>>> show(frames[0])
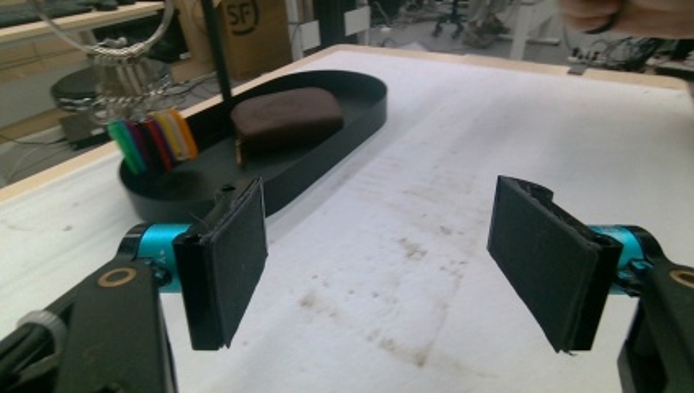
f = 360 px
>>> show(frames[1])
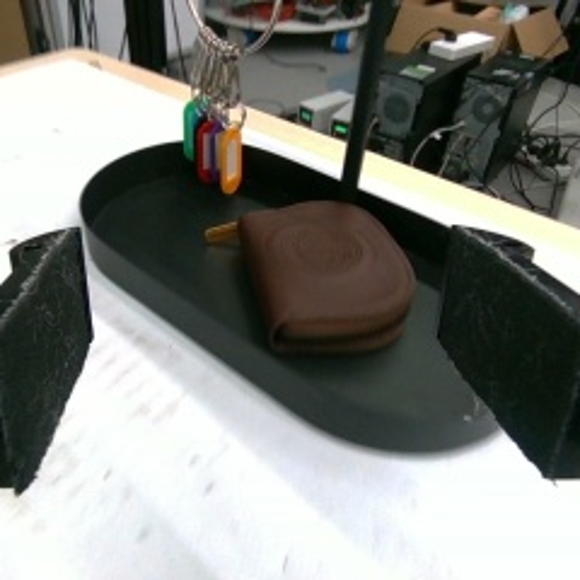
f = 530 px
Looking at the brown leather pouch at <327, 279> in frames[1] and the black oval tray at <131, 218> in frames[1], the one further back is the black oval tray.
